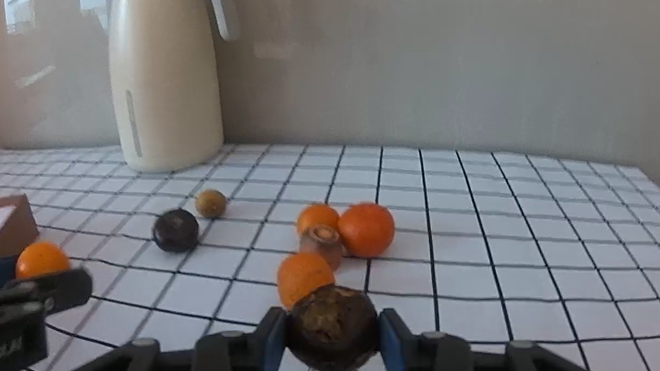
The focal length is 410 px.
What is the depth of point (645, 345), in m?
0.21
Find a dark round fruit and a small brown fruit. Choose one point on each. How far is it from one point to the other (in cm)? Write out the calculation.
Dark round fruit: pixel (175, 228), depth ≈ 30.8 cm
Small brown fruit: pixel (320, 238), depth ≈ 28.2 cm
Difference across the image ≈ 11.8 cm
Depth difference = 30.8 − 28.2 = 2.6 cm
Distance = √(difference across the image² + depth difference²) = √(11.8² + 2.6²) = 12.1 cm
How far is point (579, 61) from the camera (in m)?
0.42
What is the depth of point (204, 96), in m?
0.44
